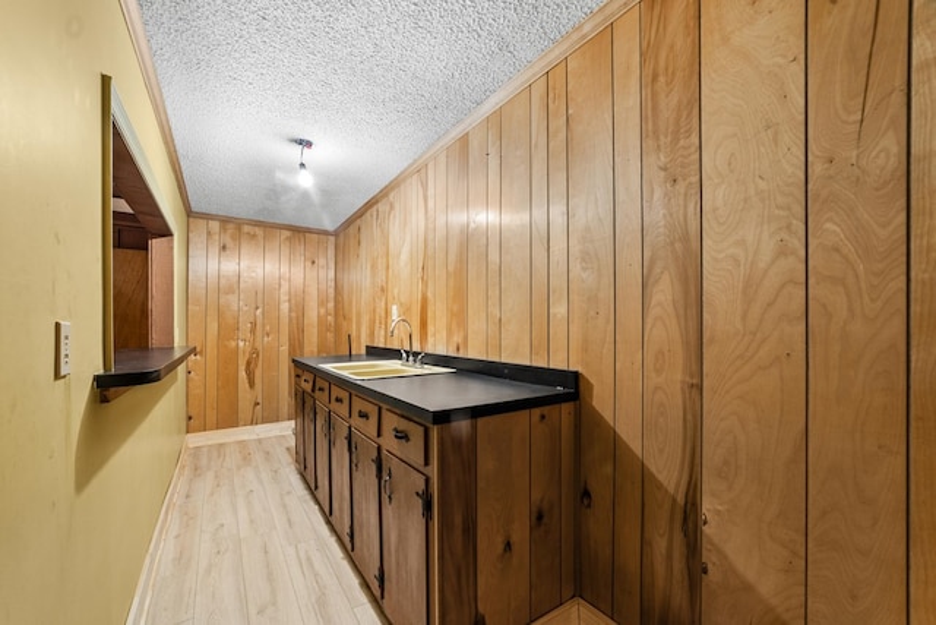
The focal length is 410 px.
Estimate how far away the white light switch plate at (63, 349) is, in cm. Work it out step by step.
Edges: (63, 320), (63, 377)
Actual size ≈ 12.5 cm
Size in the image = 377 - 320 = 57 px
Distance = focal length × actual size / size in the image = 410 × 12.5 / 57 = 89.9 cm
